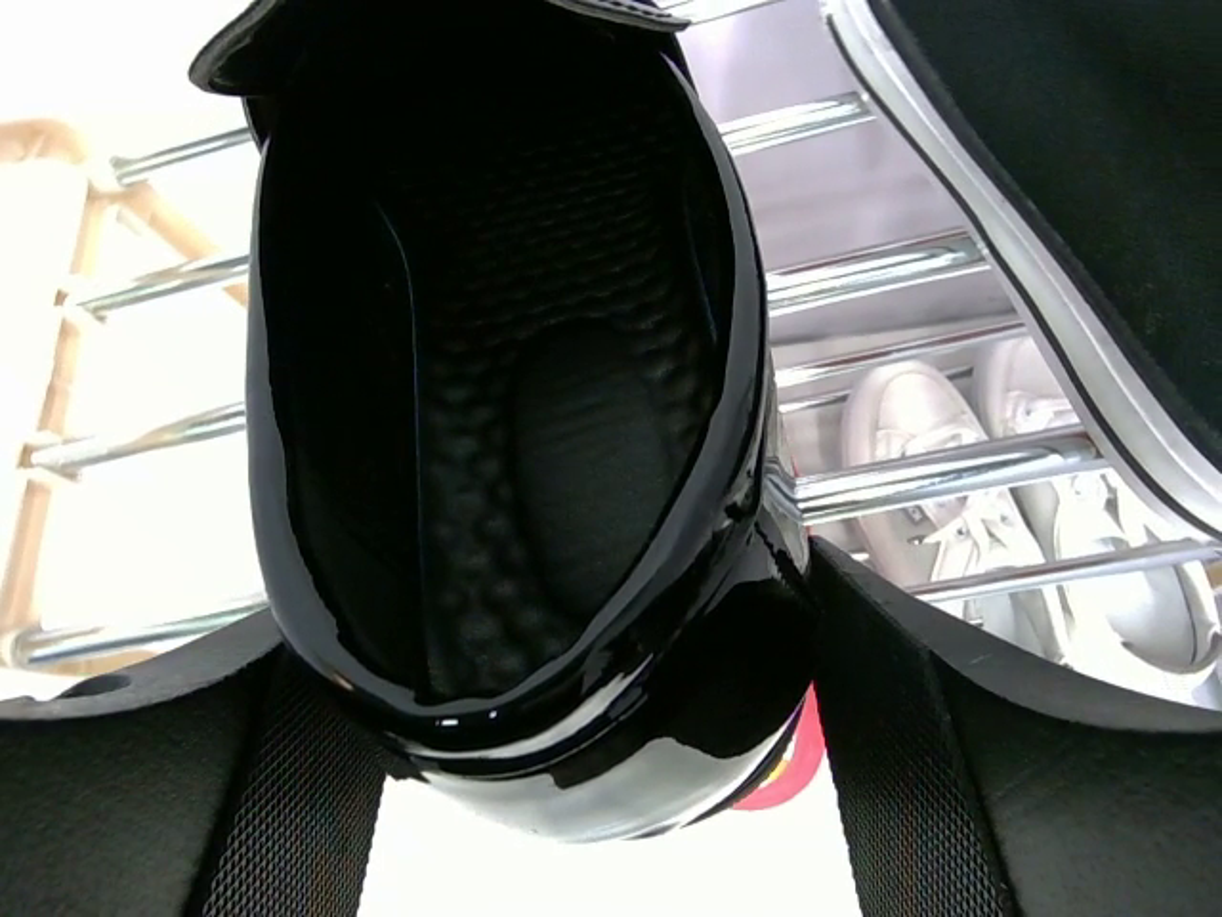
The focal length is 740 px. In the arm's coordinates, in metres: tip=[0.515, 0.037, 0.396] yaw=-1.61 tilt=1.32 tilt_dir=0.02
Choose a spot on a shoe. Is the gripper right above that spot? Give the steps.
Shoe: at (516, 381)
Going straight down, the gripper lands at: (609, 547)
Offset right in the picture ≈ -0.010 m
Offset up in the picture ≈ 0.021 m
Picture right, in the arm's axes = (cos(yaw), sin(yaw)) = (cos(-1.61), sin(-1.61)) = (-0.039, -0.999)
Picture up, in the arm's axes = (-sin(yaw), cos(yaw)) = (0.999, -0.039)
Move = offset right × picture right + offset up × picture up = -0.010 × (-0.039, -0.999) + 0.021 × (0.999, -0.039) = (0.021, 0.009) m
Target = tip + move = (0.515, 0.037) + (0.021, 0.009) = (0.536, 0.046) m
Distance to move = √(0.021² + 0.009²) = 0.023 m
Lined up (within 0.02 m)? 0.023 ≥ 0.02, so no
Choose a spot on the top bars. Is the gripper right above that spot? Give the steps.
Top bars: at (858, 268)
Going straight down, the gripper lands at: (609, 547)
Offset right in the picture ≈ 0.061 m
Offset up in the picture ≈ 0.082 m
Picture right, in the arm's axes = (cos(yaw), sin(yaw)) = (cos(-1.61), sin(-1.61)) = (-0.039, -0.999)
Picture up, in the arm's axes = (-sin(yaw), cos(yaw)) = (0.999, -0.039)
Move = offset right × picture right + offset up × picture up = 0.061 × (-0.039, -0.999) + 0.082 × (0.999, -0.039) = (0.080, -0.064) m
Target = tip + move = (0.515, 0.037) + (0.080, -0.064) = (0.595, -0.027) m
Distance to move = √(0.080² + (-0.064)²) = 0.102 m
Lined up (within 0.02 m)? 0.102 ≥ 0.02, so no
